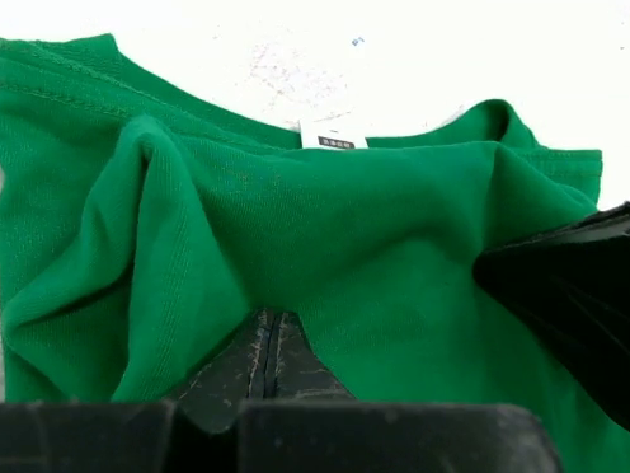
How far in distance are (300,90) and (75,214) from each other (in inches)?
3.79

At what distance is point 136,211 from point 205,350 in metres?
0.039

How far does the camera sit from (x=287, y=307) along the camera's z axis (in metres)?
0.147

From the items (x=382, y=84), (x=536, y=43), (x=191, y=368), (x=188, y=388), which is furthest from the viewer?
(x=536, y=43)

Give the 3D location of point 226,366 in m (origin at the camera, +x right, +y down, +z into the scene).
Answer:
(-0.017, 0.026, 0.096)

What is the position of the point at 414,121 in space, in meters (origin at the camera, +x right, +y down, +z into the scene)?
(0.042, -0.049, 0.217)

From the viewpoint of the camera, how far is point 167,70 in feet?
0.532

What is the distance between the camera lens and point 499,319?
0.627ft

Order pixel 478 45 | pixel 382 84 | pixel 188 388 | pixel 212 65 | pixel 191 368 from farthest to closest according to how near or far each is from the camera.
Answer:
pixel 478 45 → pixel 382 84 → pixel 212 65 → pixel 191 368 → pixel 188 388

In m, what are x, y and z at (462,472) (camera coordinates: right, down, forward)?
(0.010, 0.015, 0.031)

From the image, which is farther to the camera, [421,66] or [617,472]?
[421,66]

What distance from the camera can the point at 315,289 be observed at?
0.151 meters

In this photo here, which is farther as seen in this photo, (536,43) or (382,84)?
(536,43)

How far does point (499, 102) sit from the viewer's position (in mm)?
227

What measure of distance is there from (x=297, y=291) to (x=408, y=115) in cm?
10.6

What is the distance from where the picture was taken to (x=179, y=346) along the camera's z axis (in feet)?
0.369

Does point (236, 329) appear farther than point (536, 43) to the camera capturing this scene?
No

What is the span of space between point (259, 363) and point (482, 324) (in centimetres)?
11.6

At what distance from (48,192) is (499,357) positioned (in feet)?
0.529

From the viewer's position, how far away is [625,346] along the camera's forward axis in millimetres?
148

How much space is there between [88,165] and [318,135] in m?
0.082

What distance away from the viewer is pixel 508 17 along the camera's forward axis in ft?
0.898

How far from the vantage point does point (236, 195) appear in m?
0.137
